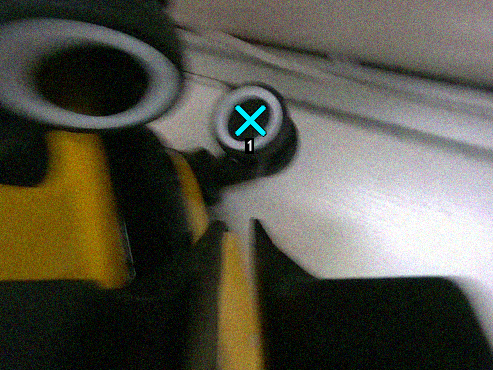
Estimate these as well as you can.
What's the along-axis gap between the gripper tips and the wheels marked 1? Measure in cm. roughly 10.3 cm
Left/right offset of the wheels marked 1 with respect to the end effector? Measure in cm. right: 0.8 cm
